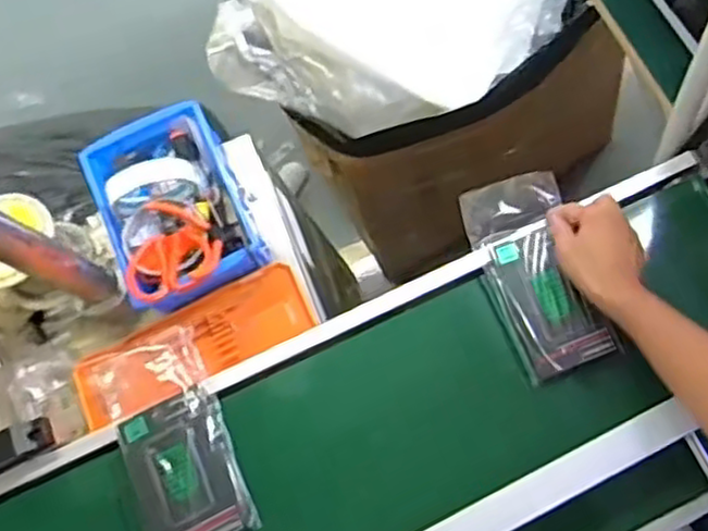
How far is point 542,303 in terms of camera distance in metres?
0.672

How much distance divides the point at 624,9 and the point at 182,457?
0.670m

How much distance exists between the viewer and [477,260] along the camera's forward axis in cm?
70.8

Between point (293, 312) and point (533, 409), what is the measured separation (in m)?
0.272

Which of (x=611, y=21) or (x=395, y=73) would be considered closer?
(x=611, y=21)

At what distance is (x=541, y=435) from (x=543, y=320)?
0.324 feet

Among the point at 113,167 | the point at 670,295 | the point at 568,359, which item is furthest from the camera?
the point at 113,167

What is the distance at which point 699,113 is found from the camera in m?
0.699

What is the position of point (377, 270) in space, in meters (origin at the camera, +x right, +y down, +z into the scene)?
(0.060, 0.006, 1.558)

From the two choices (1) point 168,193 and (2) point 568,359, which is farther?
(1) point 168,193

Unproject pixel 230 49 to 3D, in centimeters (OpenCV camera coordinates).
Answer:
(-15.6, -29.0, 102.2)

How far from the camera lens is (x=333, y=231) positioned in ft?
5.330

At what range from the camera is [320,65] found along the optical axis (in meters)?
1.025

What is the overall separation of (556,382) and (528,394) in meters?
0.028

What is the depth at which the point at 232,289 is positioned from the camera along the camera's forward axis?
2.802 ft

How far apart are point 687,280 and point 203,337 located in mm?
510

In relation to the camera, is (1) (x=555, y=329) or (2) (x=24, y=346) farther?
(2) (x=24, y=346)

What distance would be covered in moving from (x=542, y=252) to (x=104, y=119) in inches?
35.79

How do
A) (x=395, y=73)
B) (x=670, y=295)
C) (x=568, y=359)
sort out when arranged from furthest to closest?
(x=395, y=73)
(x=670, y=295)
(x=568, y=359)

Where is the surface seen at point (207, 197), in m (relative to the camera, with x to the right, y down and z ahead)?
(-0.149, -0.077, 0.850)

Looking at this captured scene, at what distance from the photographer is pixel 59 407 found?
2.779 feet

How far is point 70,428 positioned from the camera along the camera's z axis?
83.6cm

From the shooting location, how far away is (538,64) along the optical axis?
0.959 metres
